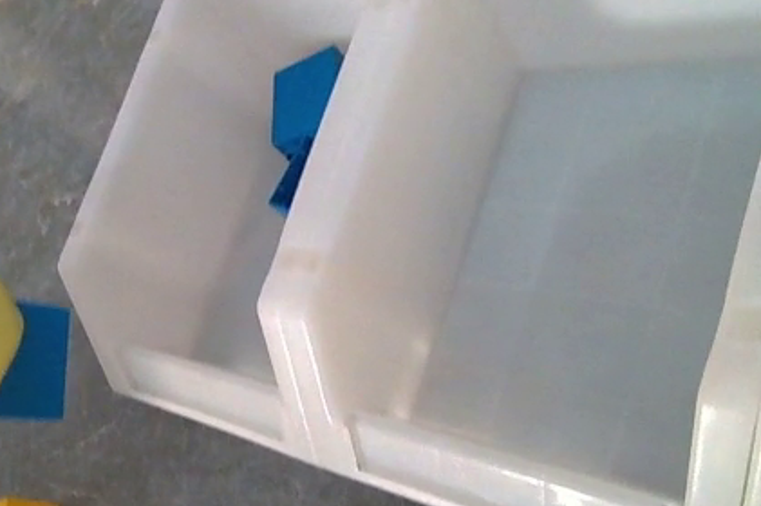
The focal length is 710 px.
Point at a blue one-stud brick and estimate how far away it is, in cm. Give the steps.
Pixel: (304, 85)
Edge pixels: (279, 149), (315, 54)
Span in pixels = √((315 - 279)² + (149 - 54)²) = 102 px
True span ≈ 4.3 cm
Distance from the camera = focal length × true span / span in pixels = 710 × 4.3 / 102 = 29.9 cm
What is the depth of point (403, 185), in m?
0.23
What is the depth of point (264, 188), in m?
0.34
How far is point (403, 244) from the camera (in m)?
0.23
